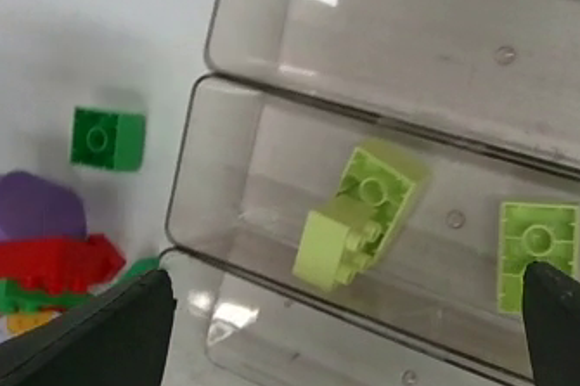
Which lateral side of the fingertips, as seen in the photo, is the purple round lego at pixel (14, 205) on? left
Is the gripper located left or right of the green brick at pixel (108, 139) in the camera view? right
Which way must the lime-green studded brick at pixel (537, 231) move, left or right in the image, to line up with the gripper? left
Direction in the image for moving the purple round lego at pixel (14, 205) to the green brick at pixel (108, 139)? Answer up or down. up
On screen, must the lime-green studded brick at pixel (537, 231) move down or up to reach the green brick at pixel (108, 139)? up
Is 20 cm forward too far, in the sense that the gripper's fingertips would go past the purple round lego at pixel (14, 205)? Yep.
